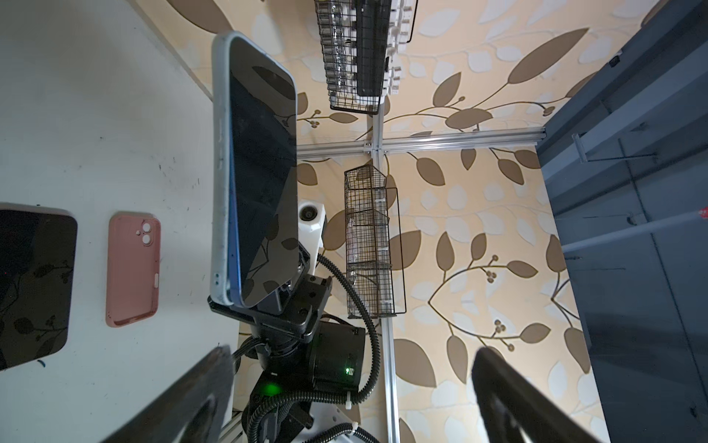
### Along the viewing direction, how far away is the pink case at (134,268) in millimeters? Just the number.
381

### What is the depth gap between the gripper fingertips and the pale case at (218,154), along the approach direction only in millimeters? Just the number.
70

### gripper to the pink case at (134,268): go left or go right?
left

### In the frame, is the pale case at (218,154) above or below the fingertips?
above

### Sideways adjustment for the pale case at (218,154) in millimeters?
left 71

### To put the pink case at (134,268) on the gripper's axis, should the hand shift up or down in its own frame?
down

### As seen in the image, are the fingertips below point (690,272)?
yes

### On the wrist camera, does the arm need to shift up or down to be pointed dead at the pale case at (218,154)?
up

